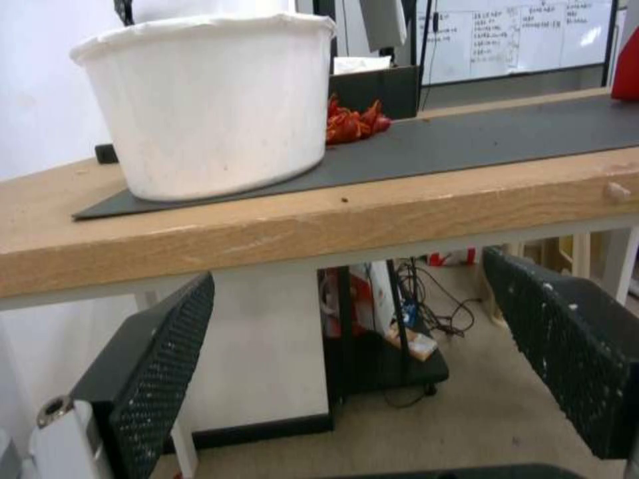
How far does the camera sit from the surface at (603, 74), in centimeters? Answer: 262.6 cm
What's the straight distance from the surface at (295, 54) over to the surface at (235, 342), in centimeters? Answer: 86.1 cm
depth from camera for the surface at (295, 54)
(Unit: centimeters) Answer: 23.7 cm
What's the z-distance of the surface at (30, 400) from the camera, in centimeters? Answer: 100.9 cm
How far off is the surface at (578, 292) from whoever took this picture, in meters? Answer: 0.086 m
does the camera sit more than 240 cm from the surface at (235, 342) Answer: no
